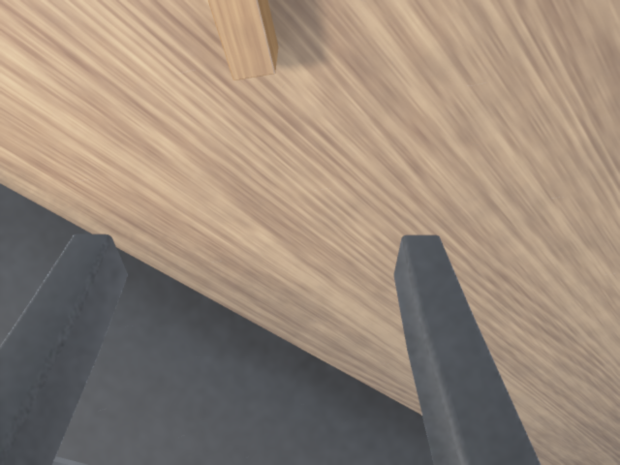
The block seen at (246, 36) is how far from the camera?
[1] 83 cm [2] 52 cm [3] 32 cm [4] 133 cm
[3] 32 cm
The spot at (266, 209) is how far from the camera?
[1] 51 cm [2] 26 cm [3] 13 cm [4] 102 cm
[1] 51 cm
The spot at (343, 433) is how far from the camera?
[1] 99 cm [2] 166 cm
[1] 99 cm
The spot at (193, 66) is how far from the camera?
[1] 39 cm [2] 62 cm
[1] 39 cm
The spot at (207, 248) is how far from the camera?
[1] 56 cm [2] 92 cm
[1] 56 cm
The spot at (514, 355) is how far from the camera?
[1] 16 cm [2] 34 cm [3] 74 cm [4] 7 cm
[3] 74 cm
The spot at (399, 122) — depth?
[1] 7 cm [2] 24 cm [3] 13 cm [4] 43 cm
[4] 43 cm
Let me know whether the spot at (227, 442) is farther from the camera than 60 cm.
[1] Yes [2] No
[1] Yes
